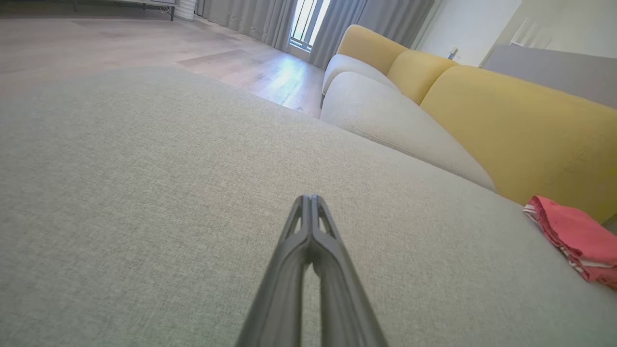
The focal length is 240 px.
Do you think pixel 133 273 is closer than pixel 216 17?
Yes

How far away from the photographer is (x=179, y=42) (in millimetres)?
1859

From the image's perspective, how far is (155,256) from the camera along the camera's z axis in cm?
15.1

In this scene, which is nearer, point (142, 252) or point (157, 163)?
point (142, 252)

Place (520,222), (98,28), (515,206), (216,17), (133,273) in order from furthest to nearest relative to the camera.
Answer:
1. (216,17)
2. (98,28)
3. (515,206)
4. (520,222)
5. (133,273)

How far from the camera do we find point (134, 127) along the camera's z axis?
234mm

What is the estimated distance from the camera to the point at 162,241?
0.520ft

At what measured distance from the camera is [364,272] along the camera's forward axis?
7.80 inches

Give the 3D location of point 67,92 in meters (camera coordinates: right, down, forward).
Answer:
(-0.272, -0.103, 0.251)

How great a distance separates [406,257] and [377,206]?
0.216ft

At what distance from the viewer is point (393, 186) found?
1.054ft

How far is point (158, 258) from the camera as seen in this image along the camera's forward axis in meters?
0.150

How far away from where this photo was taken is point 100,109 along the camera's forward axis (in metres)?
0.241

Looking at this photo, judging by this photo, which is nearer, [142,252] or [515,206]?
[142,252]

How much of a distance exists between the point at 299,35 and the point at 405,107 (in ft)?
10.156

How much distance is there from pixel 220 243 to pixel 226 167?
3.44 inches

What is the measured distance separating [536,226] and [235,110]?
58.2 cm

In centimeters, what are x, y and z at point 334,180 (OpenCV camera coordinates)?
(3.1, -0.4, 28.1)

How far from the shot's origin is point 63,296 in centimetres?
11.8

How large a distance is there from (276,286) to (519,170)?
0.960 m

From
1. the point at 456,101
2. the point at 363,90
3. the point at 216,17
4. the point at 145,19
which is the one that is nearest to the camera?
the point at 363,90

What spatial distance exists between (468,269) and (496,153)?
2.669ft

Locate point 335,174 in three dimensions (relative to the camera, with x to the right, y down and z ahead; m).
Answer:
(0.033, -0.011, 0.290)
